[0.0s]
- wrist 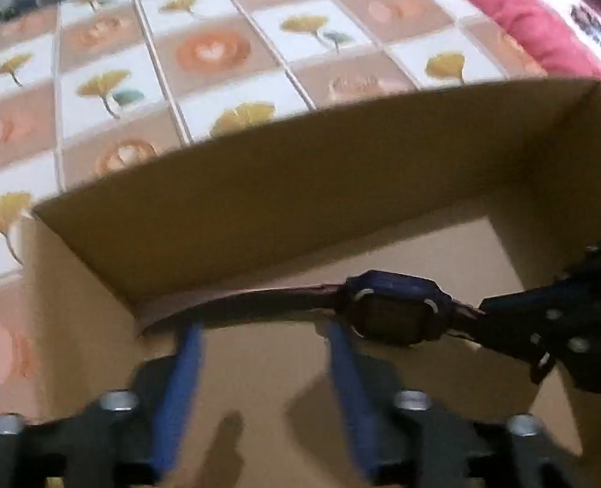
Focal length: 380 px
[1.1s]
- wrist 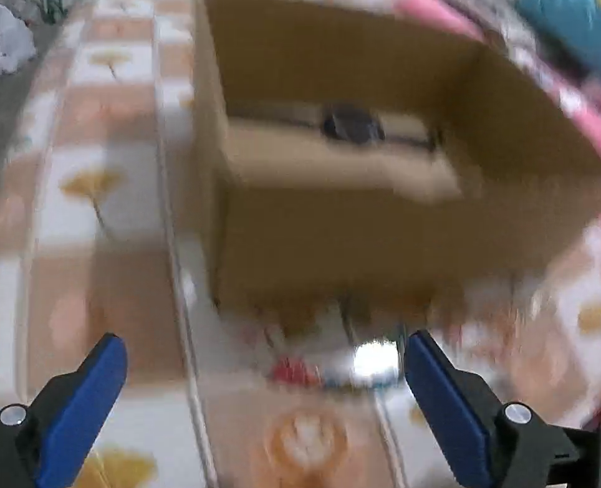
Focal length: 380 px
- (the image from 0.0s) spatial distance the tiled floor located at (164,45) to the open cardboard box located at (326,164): 24.8cm
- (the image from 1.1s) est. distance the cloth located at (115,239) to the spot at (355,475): 20.2cm
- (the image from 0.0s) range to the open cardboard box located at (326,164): 15.9cm
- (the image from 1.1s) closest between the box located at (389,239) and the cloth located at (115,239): The box
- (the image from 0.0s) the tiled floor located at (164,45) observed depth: 30.4cm
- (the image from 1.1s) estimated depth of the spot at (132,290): 20.9cm
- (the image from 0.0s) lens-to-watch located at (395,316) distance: 19.3cm
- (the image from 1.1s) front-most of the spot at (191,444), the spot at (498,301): The spot at (191,444)
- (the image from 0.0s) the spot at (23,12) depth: 107.3cm
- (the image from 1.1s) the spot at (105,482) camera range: 14.2cm
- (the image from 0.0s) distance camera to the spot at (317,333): 20.6cm
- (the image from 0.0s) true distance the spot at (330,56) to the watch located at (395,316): 23.1cm
